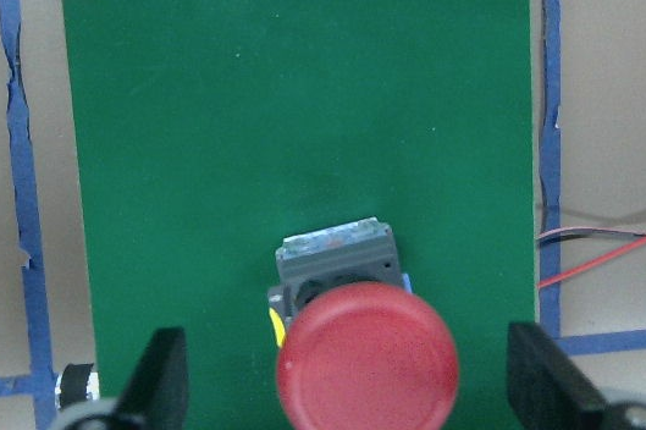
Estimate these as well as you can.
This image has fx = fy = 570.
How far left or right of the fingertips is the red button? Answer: 0.2 inches right
